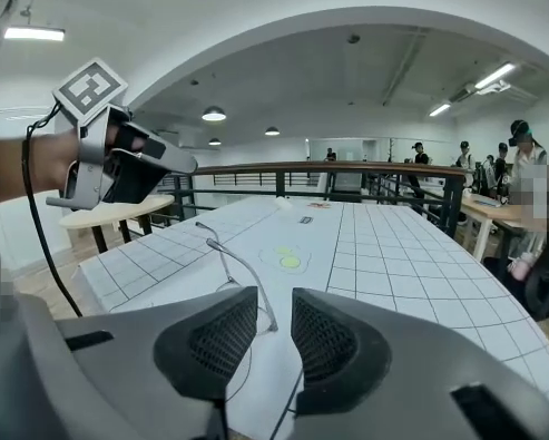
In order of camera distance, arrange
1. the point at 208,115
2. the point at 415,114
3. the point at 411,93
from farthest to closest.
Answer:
the point at 415,114, the point at 411,93, the point at 208,115

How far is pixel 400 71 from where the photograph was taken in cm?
241.7

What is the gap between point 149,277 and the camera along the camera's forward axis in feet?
0.990

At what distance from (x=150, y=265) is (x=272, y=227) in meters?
0.379

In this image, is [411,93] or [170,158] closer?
[170,158]

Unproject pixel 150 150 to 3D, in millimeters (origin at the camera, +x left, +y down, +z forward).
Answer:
(138, -75, 154)

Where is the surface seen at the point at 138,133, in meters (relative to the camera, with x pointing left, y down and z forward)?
(0.152, -0.094, 0.143)

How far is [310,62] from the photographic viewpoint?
9.107 ft

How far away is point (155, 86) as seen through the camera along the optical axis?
4.818ft

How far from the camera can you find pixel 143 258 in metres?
0.370

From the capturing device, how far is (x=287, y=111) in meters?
5.118

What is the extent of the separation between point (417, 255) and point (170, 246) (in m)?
0.661

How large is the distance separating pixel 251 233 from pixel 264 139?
6.152 m

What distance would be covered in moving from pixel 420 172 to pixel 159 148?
1.250m

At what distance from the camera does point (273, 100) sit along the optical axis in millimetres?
4596

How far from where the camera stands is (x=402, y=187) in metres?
2.194

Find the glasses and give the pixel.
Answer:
[261,285]

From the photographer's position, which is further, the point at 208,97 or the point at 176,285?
the point at 208,97
